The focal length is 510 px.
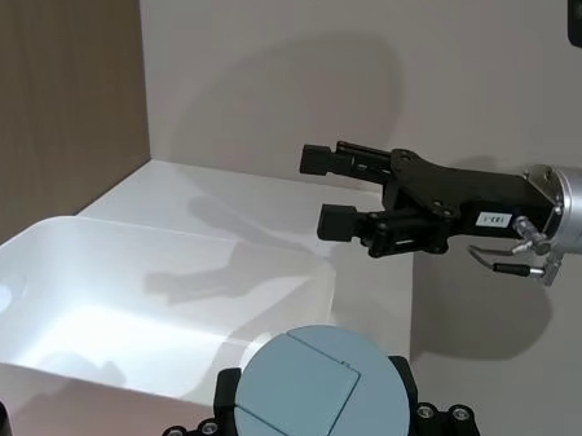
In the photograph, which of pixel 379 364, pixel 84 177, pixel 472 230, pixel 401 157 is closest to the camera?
pixel 379 364

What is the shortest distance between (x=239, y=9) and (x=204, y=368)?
1.850 ft

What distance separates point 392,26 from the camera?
2.503 feet

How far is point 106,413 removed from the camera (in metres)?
0.337

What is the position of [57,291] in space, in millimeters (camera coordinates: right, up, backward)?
(-240, -76, -526)

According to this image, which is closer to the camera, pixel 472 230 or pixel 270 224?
pixel 472 230

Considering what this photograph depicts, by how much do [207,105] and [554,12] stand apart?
21.90 inches

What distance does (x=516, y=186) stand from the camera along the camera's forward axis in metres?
0.320

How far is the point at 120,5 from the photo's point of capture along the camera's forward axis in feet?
2.569

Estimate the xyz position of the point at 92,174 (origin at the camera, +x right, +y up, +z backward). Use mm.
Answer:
(-305, 67, -784)

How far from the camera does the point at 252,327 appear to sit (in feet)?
1.712

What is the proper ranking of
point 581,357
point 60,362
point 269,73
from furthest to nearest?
1. point 581,357
2. point 269,73
3. point 60,362

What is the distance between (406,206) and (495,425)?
3.263 feet

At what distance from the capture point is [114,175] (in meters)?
0.846

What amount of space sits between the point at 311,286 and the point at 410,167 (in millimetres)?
203

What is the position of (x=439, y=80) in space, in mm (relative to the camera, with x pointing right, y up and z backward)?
(231, 213, -786)

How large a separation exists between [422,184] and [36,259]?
1.270 feet

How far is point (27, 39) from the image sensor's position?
1.998 feet

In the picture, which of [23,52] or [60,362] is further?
[23,52]

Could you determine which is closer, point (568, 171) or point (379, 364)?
point (379, 364)

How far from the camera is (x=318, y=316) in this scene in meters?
0.474

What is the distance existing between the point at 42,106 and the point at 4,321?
309 millimetres

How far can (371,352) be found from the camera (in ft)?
0.523
